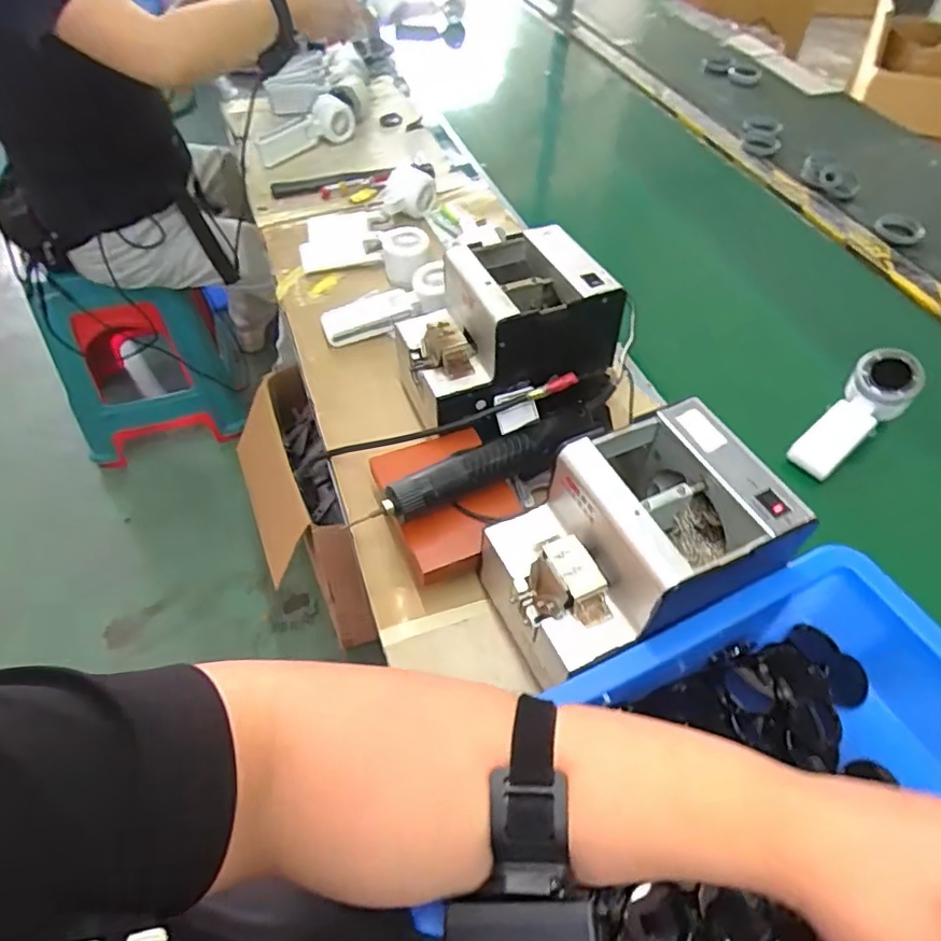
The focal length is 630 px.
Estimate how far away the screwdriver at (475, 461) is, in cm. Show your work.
Edge pixels: (381, 509), (595, 425)
True size across the view ≈ 19.5 cm
Apparent size = √((595 - 381)² + (509 - 425)²) = 230 px
Distance from the camera = focal length × true size / apparent size = 630 × 19.5 / 230 = 53.4 cm
